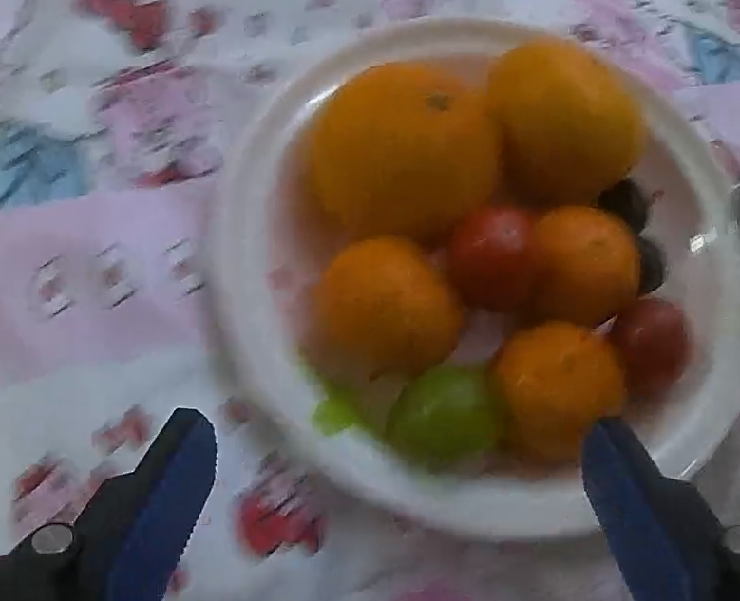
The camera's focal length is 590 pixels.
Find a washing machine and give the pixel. No washing machine visible.
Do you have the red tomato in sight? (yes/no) Yes.
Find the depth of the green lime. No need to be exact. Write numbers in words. Sixteen centimetres.
